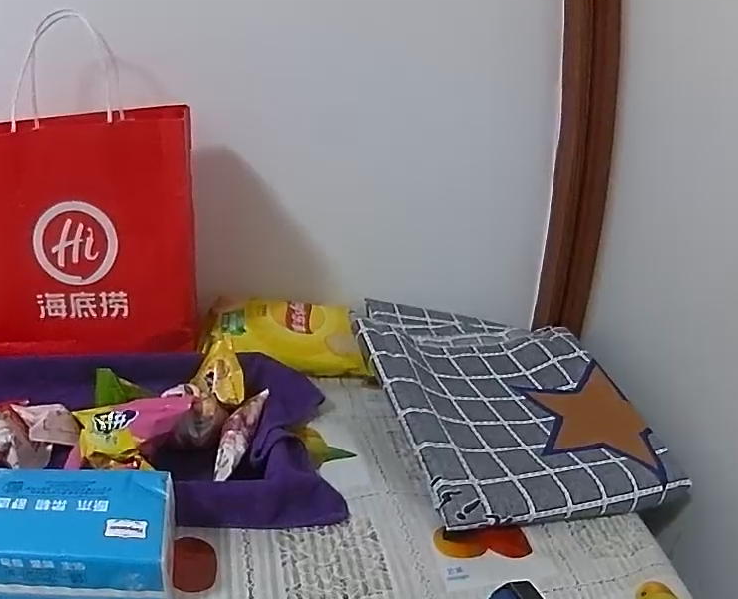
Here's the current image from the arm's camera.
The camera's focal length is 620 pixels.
[request] camera to the surface at (264, 489) distance pls
[reply] About 42.7 centimetres
[request] In this picture, how far from the camera is the surface at (520, 310)?
[reply] About 82.5 centimetres
[request] quick check: the surface at (451, 408) or the surface at (564, 269) closer to cam?
[reply] The surface at (451, 408)
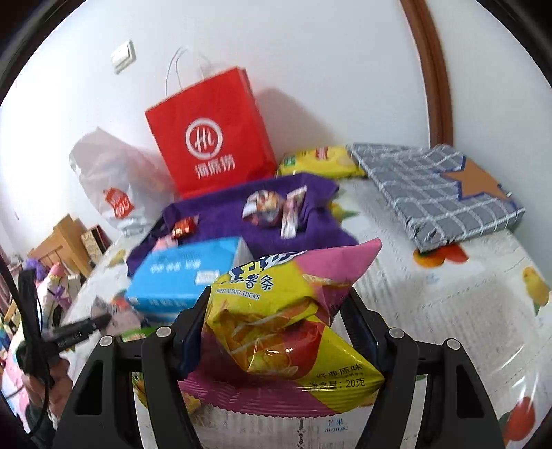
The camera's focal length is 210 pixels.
[request] camera to the surface at (305, 241) distance pls
[reply] About 24.7 centimetres
[request] In this picture, how far from the camera is the surface at (129, 218)?
[reply] About 45.3 centimetres
[request] quick check: the surface at (359, 282) or the surface at (384, 106) closer to cam?
[reply] The surface at (359, 282)
